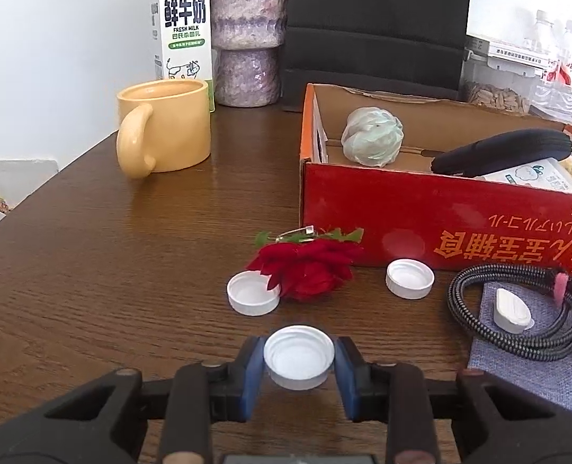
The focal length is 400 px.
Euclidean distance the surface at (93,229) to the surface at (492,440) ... 30.2 cm
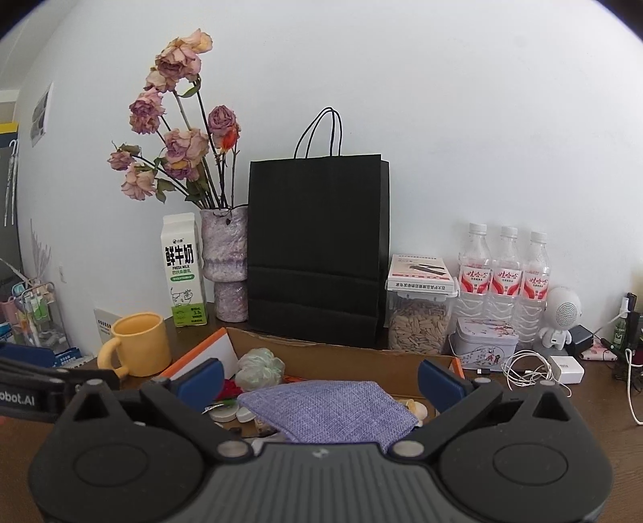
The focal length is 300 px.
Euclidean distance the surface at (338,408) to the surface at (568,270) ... 53.9 cm
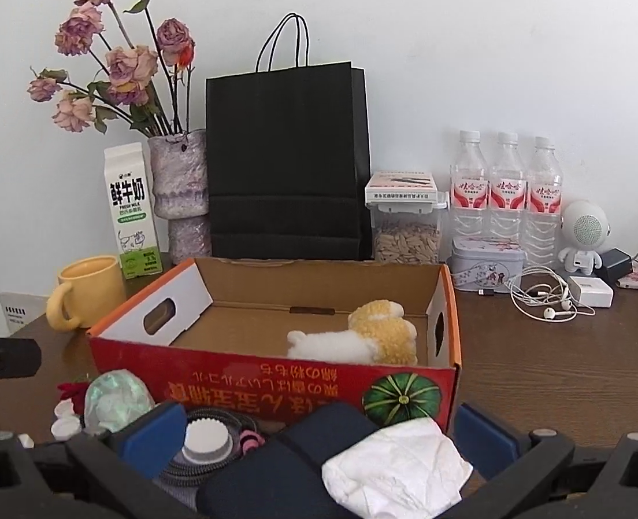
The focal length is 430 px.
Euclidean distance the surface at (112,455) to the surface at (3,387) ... 46.7 cm
